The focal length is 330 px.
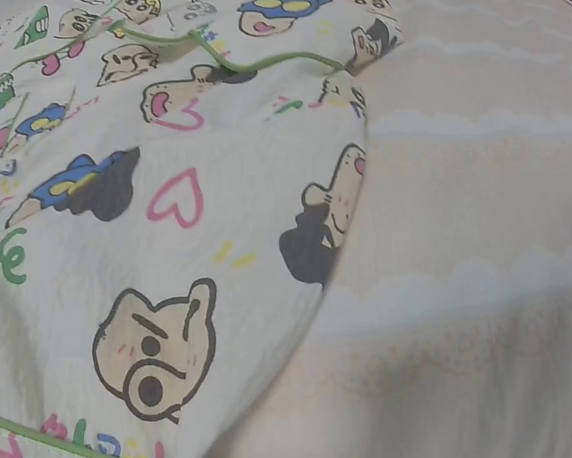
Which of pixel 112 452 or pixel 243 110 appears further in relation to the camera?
pixel 243 110

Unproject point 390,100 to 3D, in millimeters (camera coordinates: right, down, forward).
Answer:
(51, -60, 158)

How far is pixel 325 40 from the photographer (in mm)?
158

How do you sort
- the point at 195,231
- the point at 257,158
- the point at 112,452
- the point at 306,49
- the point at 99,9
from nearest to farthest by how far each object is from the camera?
the point at 112,452
the point at 195,231
the point at 257,158
the point at 306,49
the point at 99,9

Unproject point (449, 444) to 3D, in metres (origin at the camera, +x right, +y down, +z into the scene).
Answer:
(0.051, 0.056, 0.080)

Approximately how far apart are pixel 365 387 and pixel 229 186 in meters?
0.07

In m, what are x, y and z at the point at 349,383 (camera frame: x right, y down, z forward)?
(0.019, 0.041, 0.086)

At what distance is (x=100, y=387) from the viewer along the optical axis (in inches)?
2.71

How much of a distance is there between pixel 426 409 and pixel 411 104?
130mm

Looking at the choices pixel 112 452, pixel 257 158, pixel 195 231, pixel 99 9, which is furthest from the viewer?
pixel 99 9

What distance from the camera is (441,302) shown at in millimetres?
103

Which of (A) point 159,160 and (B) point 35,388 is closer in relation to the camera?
(B) point 35,388

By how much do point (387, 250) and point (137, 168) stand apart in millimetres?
90

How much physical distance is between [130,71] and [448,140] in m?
0.17

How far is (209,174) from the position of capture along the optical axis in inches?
4.38

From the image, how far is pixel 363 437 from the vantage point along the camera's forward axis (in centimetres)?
7.8

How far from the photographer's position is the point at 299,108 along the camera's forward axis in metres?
0.13

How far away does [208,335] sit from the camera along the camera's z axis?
82mm

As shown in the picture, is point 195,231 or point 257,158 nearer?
point 195,231

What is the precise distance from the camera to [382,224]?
11.7 cm

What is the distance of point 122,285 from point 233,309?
0.109 feet

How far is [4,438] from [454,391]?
129 millimetres

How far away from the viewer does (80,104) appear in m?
0.16
